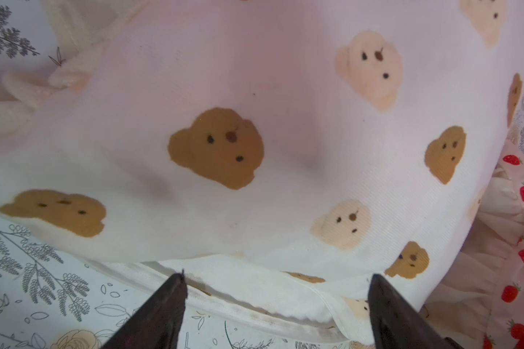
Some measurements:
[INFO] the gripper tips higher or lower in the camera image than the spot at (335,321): Higher.
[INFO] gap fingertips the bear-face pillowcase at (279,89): 7.4 centimetres.
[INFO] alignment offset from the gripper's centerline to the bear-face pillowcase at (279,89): Left 0.1 centimetres; up 5.9 centimetres.
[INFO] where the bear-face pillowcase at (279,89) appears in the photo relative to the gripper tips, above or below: Above.
